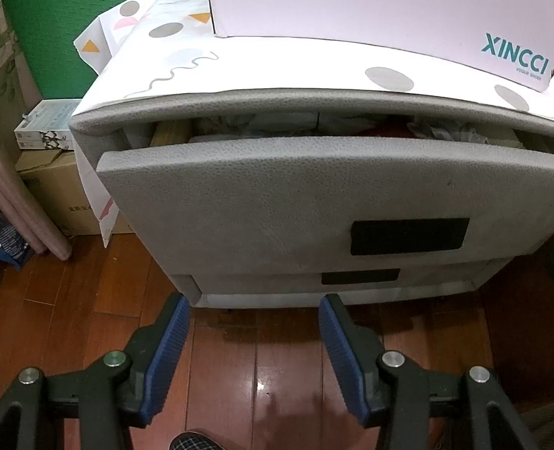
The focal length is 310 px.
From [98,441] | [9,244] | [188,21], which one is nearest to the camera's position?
[98,441]

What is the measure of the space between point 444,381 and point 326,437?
46.4 centimetres

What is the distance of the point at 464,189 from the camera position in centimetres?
18.4

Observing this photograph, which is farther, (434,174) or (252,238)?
(252,238)

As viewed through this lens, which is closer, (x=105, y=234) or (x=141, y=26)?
(x=141, y=26)

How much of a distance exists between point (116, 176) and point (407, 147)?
6.96 inches

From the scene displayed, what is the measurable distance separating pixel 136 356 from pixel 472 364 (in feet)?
2.041

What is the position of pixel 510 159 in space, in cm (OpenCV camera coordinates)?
(16.5, -4.4, 16.4)

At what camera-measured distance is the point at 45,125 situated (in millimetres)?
451

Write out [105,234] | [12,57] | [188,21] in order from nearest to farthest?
[188,21], [105,234], [12,57]

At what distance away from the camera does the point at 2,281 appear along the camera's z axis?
549 millimetres

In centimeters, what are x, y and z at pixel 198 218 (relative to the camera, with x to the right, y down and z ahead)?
(-5.4, -0.5, 20.7)

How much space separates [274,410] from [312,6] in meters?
0.534

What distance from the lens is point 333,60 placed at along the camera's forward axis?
170mm

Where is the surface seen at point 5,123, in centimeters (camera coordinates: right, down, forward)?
(-51.1, -19.2, 38.3)

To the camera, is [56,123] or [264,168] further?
[56,123]

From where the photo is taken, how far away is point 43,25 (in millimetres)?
373

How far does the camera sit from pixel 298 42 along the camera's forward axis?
187 mm

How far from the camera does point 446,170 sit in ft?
0.556

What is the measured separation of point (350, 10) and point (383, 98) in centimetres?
7.9

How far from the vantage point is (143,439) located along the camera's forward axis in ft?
1.306

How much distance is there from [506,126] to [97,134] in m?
0.283

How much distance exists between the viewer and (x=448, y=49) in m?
0.175
